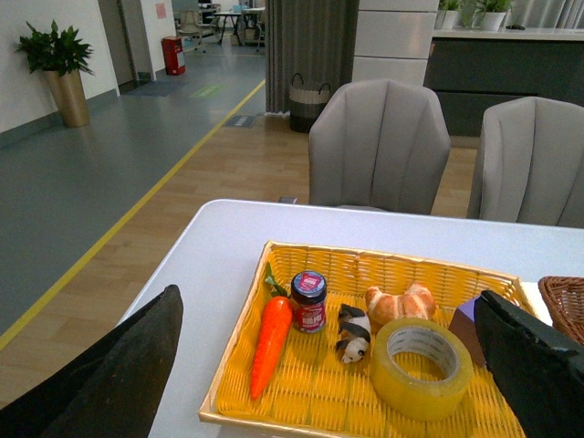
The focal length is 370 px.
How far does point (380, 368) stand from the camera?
41.3 cm

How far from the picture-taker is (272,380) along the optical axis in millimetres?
447

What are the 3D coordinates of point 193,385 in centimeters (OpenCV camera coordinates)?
(-12.2, 20.3, 45.6)

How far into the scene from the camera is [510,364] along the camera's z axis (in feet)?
0.276

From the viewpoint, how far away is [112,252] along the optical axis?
1.840 m

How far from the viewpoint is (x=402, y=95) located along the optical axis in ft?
3.259

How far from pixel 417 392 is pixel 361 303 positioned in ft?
0.601

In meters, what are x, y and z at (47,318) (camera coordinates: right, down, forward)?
(-0.993, 0.389, 1.472)

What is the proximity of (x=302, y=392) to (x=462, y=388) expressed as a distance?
0.584 ft

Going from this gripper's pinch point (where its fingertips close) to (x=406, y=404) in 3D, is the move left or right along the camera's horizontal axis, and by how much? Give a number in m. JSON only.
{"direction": "right", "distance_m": 0.118}

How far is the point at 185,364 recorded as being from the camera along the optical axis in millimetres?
481

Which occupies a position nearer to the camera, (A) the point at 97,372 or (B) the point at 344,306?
(A) the point at 97,372

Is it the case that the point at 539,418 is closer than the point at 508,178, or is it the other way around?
the point at 539,418

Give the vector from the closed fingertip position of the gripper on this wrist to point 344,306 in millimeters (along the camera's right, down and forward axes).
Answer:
(64, 92, 400)

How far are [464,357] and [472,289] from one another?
0.162 m

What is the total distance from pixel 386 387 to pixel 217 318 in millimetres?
266

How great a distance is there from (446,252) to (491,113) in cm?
47.6

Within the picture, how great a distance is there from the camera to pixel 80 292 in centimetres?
160.3

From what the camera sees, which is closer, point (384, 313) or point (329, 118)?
point (384, 313)

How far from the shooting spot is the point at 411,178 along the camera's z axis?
1026 mm

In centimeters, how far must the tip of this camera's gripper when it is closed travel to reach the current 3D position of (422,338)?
41.2

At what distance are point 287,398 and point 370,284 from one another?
0.221 m

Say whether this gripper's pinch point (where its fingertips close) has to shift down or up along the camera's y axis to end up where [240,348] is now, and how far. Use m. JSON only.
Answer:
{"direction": "down", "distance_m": 0.125}

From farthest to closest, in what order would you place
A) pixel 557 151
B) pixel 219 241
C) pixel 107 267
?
pixel 107 267, pixel 557 151, pixel 219 241

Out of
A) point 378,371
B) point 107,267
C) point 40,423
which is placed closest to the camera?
point 40,423

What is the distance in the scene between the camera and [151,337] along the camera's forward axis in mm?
81

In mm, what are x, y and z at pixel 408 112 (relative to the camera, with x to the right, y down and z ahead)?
(321, -305, 995)
